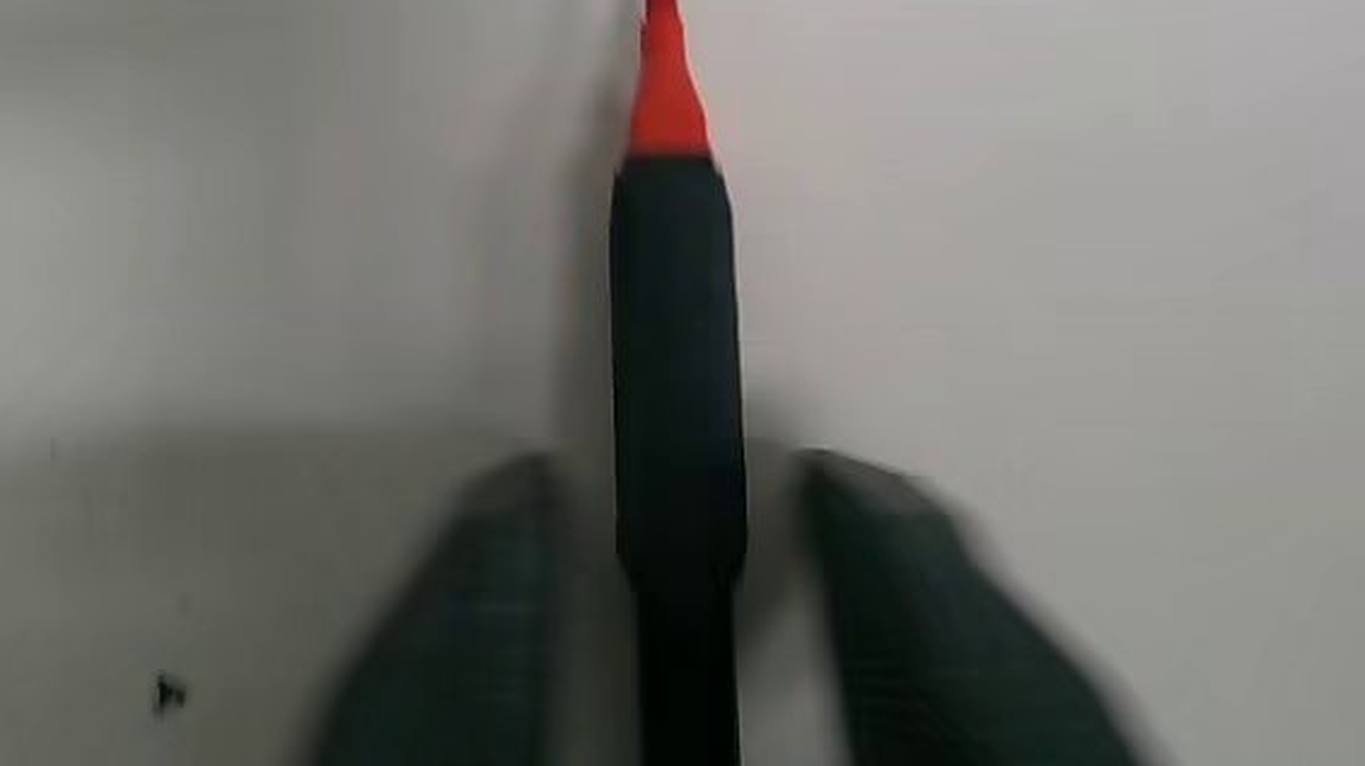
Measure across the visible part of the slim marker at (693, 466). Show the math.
Real size ~ 1.3 cm
Endpoints: (614, 468), (744, 465)
Size in the image = sqrt((744 - 614)**2 + (468 - 465)**2) = 130 px
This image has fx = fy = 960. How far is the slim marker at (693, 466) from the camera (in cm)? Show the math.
Depth = focal length * real size / size in the image = 960 * 1.3 / 130 = 9.6 cm
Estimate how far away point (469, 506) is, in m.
0.085
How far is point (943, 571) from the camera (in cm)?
7.4
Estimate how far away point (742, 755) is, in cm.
9.3
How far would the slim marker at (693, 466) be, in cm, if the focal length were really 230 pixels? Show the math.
Depth = focal length * real size / size in the image = 230 * 1.3 / 130 = 2.3 cm
